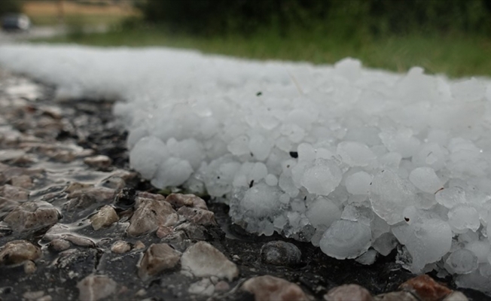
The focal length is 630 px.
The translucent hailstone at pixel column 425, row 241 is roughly 0.011 meters across.
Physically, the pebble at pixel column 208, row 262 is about 0.013 meters in length.
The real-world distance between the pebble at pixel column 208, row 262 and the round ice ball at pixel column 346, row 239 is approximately 0.033 meters.
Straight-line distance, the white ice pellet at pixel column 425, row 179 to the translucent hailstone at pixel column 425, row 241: 0.017 meters.
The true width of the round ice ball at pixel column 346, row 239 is 0.012 meters.
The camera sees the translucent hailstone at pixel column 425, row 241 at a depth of 0.145 meters.
